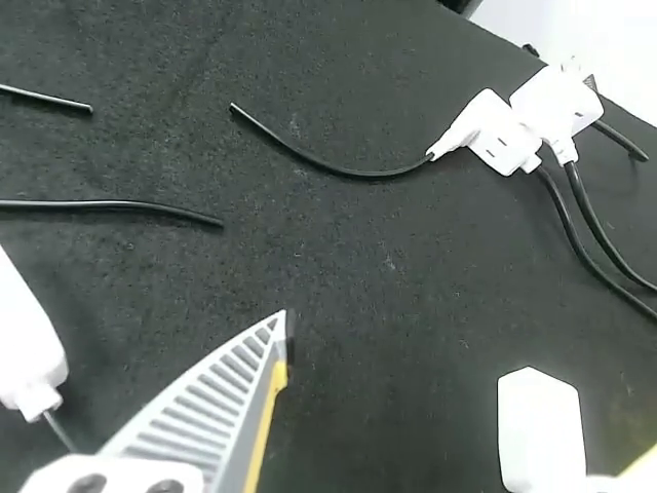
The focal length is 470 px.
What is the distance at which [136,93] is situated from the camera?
214 mm

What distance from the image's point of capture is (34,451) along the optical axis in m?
0.139

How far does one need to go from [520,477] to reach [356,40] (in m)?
0.257

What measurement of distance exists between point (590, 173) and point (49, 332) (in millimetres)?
346

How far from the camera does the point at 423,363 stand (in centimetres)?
20.6

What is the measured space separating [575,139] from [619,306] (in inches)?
5.42

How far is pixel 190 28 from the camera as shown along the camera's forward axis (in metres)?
0.248

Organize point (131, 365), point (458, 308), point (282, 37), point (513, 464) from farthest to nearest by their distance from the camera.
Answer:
point (282, 37), point (458, 308), point (513, 464), point (131, 365)

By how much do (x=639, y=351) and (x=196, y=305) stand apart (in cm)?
24.8

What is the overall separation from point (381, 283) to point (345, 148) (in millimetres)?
79

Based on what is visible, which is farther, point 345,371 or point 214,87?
point 214,87

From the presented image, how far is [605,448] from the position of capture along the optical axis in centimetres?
22.3

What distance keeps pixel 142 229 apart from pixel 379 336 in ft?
0.356

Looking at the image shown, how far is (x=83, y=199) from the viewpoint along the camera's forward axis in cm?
18.1

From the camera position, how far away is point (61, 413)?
5.74 inches

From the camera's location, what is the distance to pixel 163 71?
0.745 ft

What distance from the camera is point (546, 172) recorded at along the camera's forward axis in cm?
30.4

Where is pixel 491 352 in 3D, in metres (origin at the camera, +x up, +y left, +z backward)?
(-0.052, -0.083, -0.224)

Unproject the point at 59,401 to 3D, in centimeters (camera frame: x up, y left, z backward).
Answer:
(-4.5, 7.4, -13.5)

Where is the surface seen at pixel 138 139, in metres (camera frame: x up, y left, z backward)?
(0.045, 0.078, -0.203)

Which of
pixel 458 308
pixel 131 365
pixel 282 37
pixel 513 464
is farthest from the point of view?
pixel 282 37

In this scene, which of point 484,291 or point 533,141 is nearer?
point 484,291
